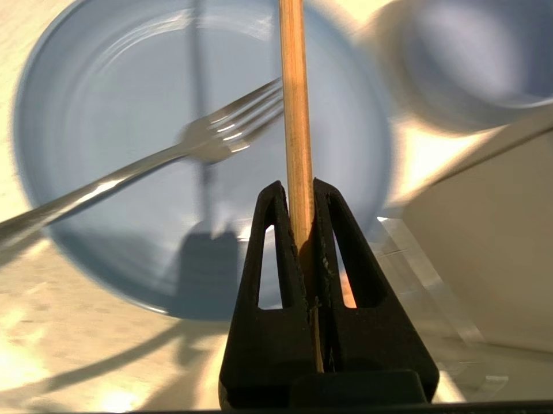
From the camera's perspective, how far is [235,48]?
0.231 m

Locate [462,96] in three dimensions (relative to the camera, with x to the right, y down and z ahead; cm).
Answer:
(11.0, -6.6, 22.3)

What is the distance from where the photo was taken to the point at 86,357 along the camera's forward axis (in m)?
0.184

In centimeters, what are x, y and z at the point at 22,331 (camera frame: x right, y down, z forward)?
(-12.7, 6.2, 18.1)

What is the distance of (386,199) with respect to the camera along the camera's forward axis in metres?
0.216

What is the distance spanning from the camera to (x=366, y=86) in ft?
0.750

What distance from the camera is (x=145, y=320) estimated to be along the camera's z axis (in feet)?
0.639

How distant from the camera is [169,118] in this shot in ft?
0.714

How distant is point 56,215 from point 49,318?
0.053 m

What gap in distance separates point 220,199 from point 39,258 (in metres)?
0.100

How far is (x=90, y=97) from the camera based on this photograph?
0.686 ft

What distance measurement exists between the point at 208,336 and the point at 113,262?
0.063 metres

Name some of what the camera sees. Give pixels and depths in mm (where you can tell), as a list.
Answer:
- plate (94, 103): 209 mm
- fork (209, 138): 220 mm
- chopstick (294, 115)

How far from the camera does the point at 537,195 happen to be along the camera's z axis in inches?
16.63

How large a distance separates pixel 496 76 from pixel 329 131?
12.7 cm
